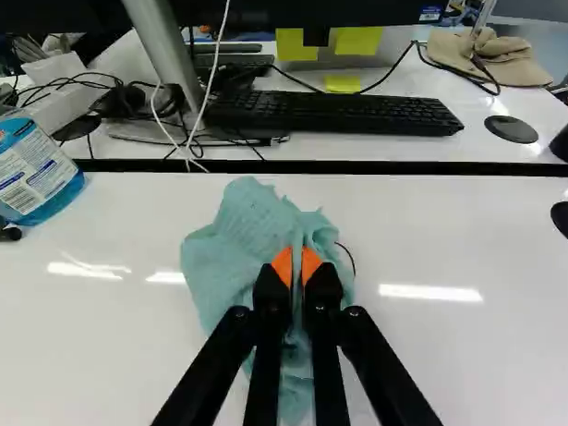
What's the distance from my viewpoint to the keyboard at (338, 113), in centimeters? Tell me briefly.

The keyboard at (338, 113) is at a depth of 38.3 centimetres.

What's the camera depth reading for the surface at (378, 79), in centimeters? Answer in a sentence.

In camera coordinates, the surface at (378, 79) has a depth of 52.5 centimetres.

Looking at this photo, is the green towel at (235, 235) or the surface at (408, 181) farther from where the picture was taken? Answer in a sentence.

Of the two, the green towel at (235, 235) and the surface at (408, 181), the farther is the surface at (408, 181).

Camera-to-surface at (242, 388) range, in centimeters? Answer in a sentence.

By my estimate, the surface at (242, 388) is 18.1 centimetres from the camera.

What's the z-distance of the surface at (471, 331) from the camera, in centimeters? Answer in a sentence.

Seen from the camera, the surface at (471, 331) lies at a depth of 19.3 centimetres.

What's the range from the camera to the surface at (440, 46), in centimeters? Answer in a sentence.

From the viewpoint of this photo, the surface at (440, 46) is 58.8 centimetres away.

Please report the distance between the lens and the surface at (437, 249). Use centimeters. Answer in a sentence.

The camera sees the surface at (437, 249) at a depth of 24.8 centimetres.

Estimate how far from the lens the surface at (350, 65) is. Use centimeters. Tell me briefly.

The surface at (350, 65) is at a depth of 56.2 centimetres.

